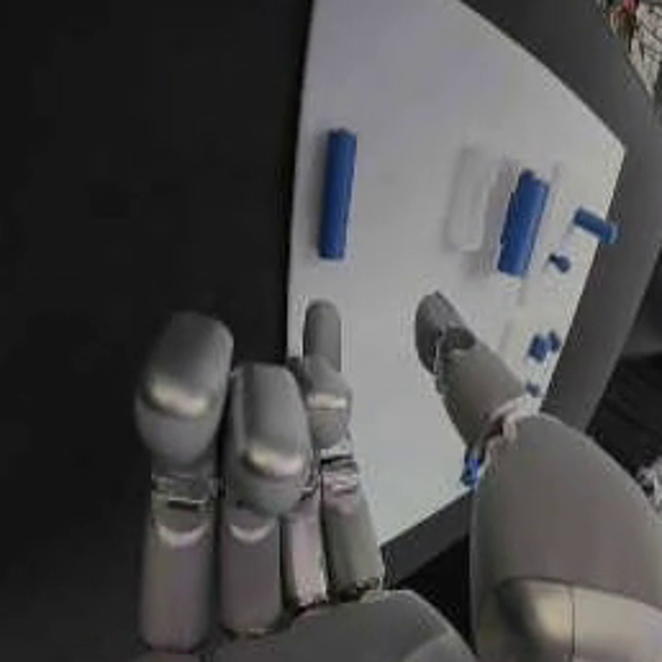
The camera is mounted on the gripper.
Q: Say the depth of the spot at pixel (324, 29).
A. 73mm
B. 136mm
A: B.
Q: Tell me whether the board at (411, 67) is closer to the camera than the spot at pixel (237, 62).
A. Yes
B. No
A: B.
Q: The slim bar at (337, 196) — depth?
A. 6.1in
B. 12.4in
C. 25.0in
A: A.
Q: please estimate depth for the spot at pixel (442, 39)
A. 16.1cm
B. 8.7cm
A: A.
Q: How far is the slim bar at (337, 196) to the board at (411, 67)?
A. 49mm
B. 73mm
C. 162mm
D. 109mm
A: B.
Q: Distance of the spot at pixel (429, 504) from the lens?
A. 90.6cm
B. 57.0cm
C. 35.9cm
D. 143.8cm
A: C.
